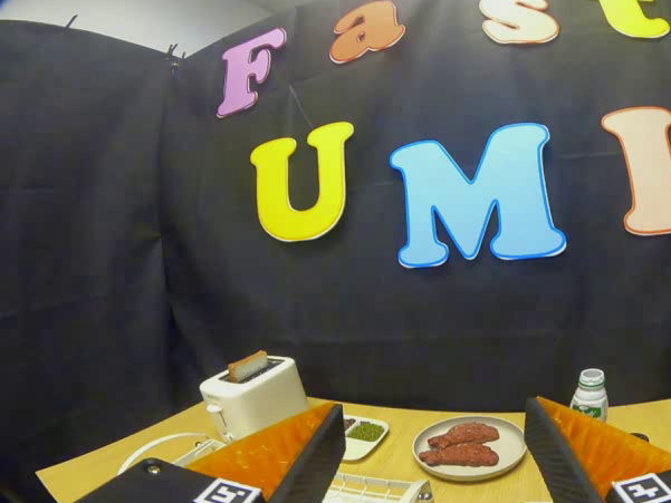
**Question:** Where in the image can you see the white bottle? Answer in JSON.
**Answer:** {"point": [590, 395]}

**Question:** In this picture, how far from the camera is the surface at (506, 2), in centimeters? Answer in JSON.
**Answer:** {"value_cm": 63.9}

**Question:** Check which of the surface at (180, 342) and the surface at (528, 132) is farther from the camera. Answer in JSON.
**Answer:** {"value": "surface at (180, 342)"}

